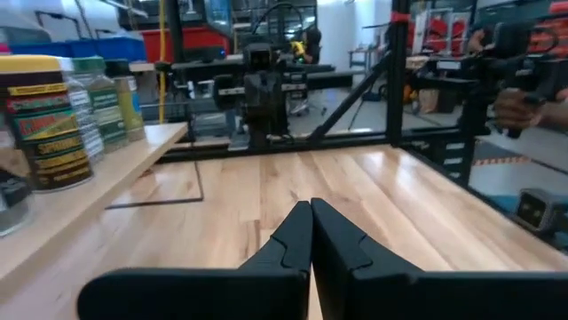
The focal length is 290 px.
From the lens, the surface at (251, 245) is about 39.5 centimetres away.
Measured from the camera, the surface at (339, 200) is 51.0 centimetres away.
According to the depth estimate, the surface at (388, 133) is 83.6 centimetres from the camera.
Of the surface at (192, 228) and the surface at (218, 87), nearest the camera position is the surface at (192, 228).
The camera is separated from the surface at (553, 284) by 3.4 centimetres.
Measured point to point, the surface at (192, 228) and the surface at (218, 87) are 26.8 centimetres apart.
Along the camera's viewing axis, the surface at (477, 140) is 88.8 centimetres out.
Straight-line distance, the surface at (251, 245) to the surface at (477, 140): 83.3 centimetres.
